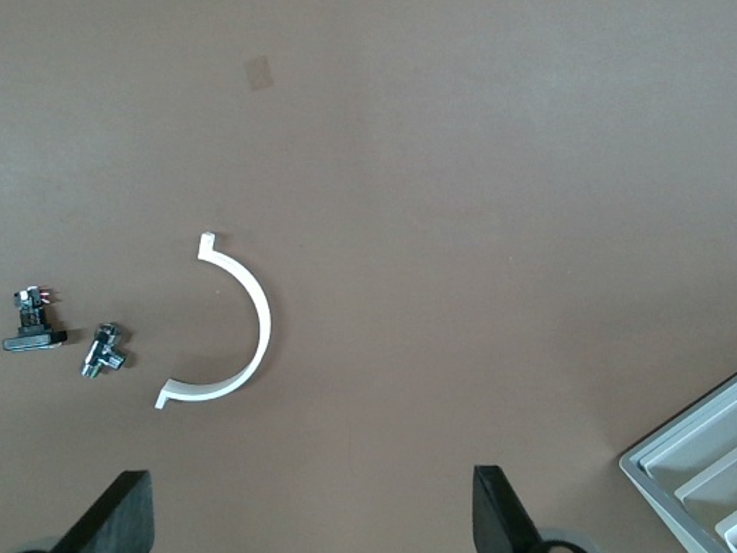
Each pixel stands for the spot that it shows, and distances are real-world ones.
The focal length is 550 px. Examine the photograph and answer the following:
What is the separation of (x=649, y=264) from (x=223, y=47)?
1.596 feet

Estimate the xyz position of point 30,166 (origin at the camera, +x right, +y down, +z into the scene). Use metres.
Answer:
(-0.348, -0.113, 0.543)

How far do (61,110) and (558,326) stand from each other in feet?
1.83

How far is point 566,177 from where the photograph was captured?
55.7 centimetres

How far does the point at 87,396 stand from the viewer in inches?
23.12

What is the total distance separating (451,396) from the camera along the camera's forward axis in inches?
23.48

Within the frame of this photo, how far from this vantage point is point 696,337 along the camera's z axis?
23.24 inches

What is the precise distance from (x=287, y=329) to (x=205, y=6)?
0.33 metres

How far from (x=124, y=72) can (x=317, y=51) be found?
0.637 ft

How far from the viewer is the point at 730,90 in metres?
0.55

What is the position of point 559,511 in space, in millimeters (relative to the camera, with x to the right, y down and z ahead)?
(217, 268, 624)

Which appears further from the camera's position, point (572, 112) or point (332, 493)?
point (332, 493)

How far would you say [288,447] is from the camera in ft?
1.98

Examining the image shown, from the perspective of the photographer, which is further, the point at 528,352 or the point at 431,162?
the point at 528,352

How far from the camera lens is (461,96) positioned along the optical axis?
1.776 feet

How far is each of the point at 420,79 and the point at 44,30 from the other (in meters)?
0.37

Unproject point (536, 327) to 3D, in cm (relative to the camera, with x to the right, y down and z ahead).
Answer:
(17.9, 5.5, 58.5)

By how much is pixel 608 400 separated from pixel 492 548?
529 mm

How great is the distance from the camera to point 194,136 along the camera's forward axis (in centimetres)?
54.2

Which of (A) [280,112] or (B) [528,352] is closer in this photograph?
(A) [280,112]

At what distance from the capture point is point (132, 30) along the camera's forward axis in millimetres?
523
